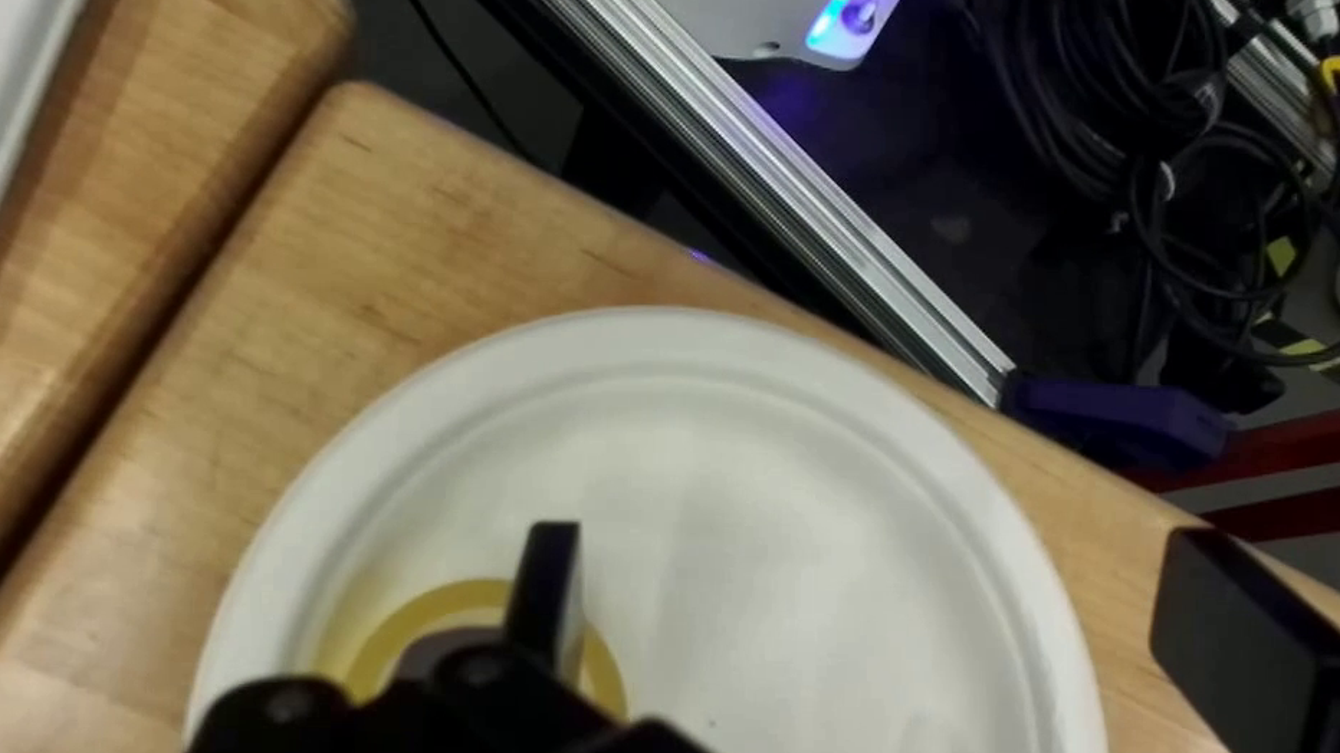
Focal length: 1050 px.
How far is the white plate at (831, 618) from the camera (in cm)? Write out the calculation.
True span ≈ 14.1 cm
Edges: (284, 496), (1068, 607)
Span in the image = √((1068 − 284)² + (607 − 496)²) = 792 px
Depth = focal length × true span / span in the image = 1050 × 14.1 / 792 = 18.7 cm
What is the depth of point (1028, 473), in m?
0.232
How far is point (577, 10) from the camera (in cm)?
45.0
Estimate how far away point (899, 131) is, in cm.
49.6
